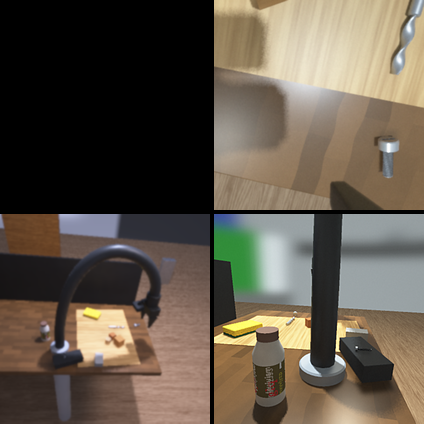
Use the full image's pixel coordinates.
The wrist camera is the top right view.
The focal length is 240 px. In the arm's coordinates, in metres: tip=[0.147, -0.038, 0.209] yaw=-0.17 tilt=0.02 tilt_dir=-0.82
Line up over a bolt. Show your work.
Bolt: at (388, 150)
Spot straight below the gripper: (265, 116)
Gap right in the picture ~ 0.116 m
Gap up in the picture ~ -0.031 m
Picture right, in the arm's axes = (cos(yaw), sin(yaw)) = (cos(-0.17), sin(-0.17)) = (0.986, -0.169)
Picture up, in the arm's axes = (-sin(yaw), cos(yaw)) = (0.169, 0.986)
Move = gap right * picture right + gap up * picture up = 0.116 * (0.986, -0.169) + (-0.031) * (0.169, 0.986) = (0.109, -0.050) m
Goal = tip + move = (0.147, -0.038) + (0.109, -0.050) = (0.256, -0.088) m
Length of the move = sqrt(0.109**2 + (-0.050)**2) = 0.120 m
Already lined up (within 0.02 m)? 0.120 >= 0.02, so no
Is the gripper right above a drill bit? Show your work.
Drill bit: at (407, 35)
Spot straight below the gripper: (265, 116)
Gap right in the picture ~ 0.128 m
Gap up in the picture ~ 0.074 m
Picture right, in the arm's axes = (cos(yaw), sin(yaw)) = (cos(-0.17), sin(-0.17)) = (0.986, -0.169)
Picture up, in the arm's axes = (-sin(yaw), cos(yaw)) = (0.169, 0.986)
Move = gap right * picture right + gap up * picture up = 0.128 * (0.986, -0.169) + 0.074 * (0.169, 0.986) = (0.139, 0.051) m
Goal = tip + move = (0.147, -0.038) + (0.139, 0.051) = (0.286, 0.013) m
Length of the move = sqrt(0.139**2 + 0.051**2) = 0.148 m
Lined up (within 0.02 m)? 0.148 >= 0.02, so no
